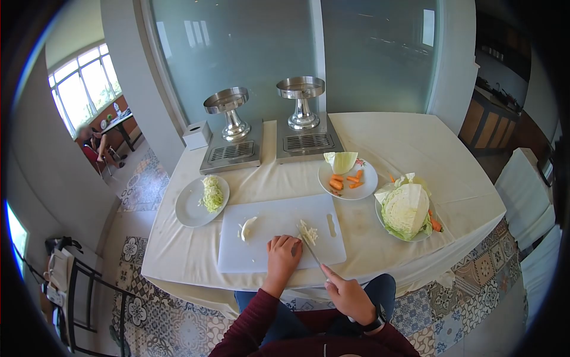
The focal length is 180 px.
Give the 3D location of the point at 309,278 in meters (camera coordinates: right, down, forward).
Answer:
(0.057, 0.250, 0.431)

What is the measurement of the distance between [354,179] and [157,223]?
75.9cm

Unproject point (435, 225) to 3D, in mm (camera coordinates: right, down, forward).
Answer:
(438, 126, 398)

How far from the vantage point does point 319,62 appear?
2.617 ft

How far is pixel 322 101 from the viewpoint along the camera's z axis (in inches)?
38.87

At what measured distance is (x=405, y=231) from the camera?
40.3 centimetres

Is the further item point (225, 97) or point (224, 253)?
point (225, 97)

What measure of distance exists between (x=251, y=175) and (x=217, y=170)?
0.148 metres

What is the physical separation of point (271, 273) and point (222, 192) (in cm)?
33.3

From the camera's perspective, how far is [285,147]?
2.321 feet

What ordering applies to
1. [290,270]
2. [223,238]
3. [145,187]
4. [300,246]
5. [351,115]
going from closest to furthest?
[290,270] → [300,246] → [223,238] → [351,115] → [145,187]

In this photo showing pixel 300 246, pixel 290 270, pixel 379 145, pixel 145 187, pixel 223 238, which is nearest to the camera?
pixel 290 270

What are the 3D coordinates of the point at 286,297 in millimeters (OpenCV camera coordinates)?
(-11, 719, 994)

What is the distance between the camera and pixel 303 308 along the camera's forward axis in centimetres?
92.6

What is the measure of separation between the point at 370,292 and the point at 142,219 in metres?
2.107

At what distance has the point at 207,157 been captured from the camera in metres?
0.736

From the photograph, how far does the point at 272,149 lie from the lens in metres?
0.755

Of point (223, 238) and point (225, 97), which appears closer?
point (223, 238)

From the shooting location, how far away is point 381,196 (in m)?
0.498

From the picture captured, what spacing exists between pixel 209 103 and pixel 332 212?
26.89 inches

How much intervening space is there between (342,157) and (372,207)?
0.696ft

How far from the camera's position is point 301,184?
62.0 cm

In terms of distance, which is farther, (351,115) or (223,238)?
(351,115)
